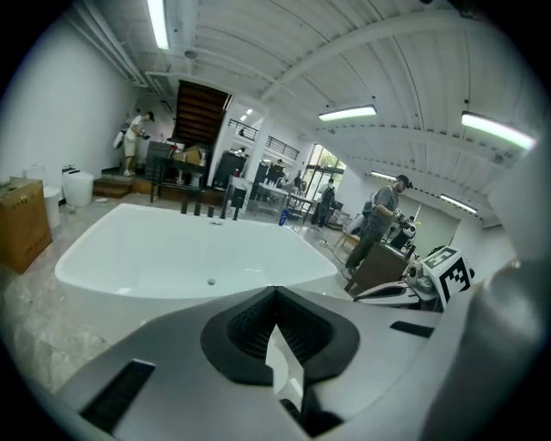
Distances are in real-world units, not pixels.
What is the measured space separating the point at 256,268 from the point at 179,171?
2.548m

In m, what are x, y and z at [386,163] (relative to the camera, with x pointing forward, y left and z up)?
(3.296, -3.690, 1.954)

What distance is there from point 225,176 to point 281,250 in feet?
8.918

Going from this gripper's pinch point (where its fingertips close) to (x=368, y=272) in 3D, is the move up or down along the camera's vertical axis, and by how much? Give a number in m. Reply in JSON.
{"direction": "down", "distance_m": 0.580}

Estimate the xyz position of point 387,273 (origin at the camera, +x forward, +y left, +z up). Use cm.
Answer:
(119.9, -134.9, -60.6)

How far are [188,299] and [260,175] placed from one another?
351.7 centimetres

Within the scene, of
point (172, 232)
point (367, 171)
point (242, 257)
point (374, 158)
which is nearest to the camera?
point (172, 232)

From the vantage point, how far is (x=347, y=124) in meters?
2.522

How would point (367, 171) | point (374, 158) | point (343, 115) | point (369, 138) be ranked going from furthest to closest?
1. point (367, 171)
2. point (374, 158)
3. point (369, 138)
4. point (343, 115)

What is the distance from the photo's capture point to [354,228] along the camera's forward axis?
6.387 feet

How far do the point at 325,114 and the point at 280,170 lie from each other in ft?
6.538

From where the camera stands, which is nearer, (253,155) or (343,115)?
(343,115)

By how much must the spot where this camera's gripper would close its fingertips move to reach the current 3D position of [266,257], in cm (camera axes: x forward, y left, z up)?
(110.4, 7.9, -27.7)

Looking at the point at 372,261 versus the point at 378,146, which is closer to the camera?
the point at 372,261

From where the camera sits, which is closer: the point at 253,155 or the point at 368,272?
the point at 368,272

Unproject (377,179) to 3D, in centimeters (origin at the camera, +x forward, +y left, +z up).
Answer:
(481.0, -464.8, 193.0)

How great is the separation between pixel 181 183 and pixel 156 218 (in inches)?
88.95

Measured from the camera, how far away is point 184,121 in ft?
9.639

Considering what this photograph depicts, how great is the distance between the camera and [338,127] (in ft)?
9.334

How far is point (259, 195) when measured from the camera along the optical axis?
3.655 m

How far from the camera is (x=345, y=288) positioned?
1552 mm

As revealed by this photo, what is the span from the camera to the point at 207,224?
93.4 centimetres

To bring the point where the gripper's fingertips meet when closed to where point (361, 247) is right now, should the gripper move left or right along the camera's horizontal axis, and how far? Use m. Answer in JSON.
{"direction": "right", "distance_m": 1.355}

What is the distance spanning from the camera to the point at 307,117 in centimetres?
294.2

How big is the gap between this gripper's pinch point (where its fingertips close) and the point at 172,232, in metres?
0.966

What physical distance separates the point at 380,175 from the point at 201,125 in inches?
245.84

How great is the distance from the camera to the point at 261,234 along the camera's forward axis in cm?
116.5
